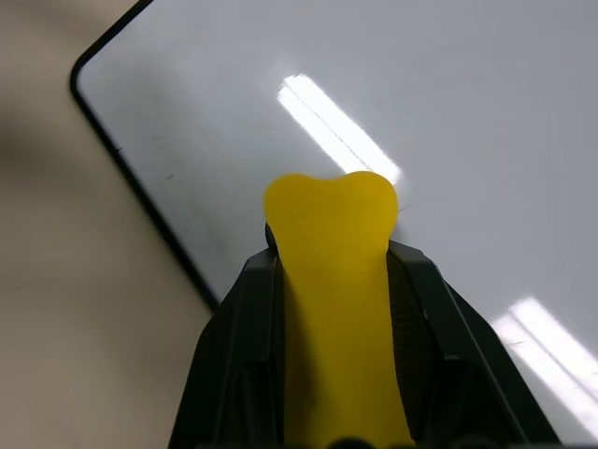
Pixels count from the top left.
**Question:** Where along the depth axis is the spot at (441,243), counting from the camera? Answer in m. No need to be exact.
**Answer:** 0.11 meters.

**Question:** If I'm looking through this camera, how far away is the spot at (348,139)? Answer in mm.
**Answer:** 121 millimeters.

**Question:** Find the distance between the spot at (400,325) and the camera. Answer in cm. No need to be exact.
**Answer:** 8 centimeters.

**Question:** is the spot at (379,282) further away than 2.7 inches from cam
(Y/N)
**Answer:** Y.

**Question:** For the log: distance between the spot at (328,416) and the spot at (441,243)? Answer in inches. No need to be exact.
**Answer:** 2 inches.

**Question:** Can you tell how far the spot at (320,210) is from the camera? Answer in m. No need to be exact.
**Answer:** 0.09 meters.

